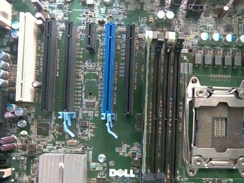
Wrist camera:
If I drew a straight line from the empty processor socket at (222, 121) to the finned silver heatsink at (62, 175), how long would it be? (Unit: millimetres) 171 mm
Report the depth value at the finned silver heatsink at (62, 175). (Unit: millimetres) 177 mm
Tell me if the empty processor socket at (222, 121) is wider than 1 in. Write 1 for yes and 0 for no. 1
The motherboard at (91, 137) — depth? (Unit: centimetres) 18.7 cm
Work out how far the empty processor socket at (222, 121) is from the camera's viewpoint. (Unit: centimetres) 18.8 cm
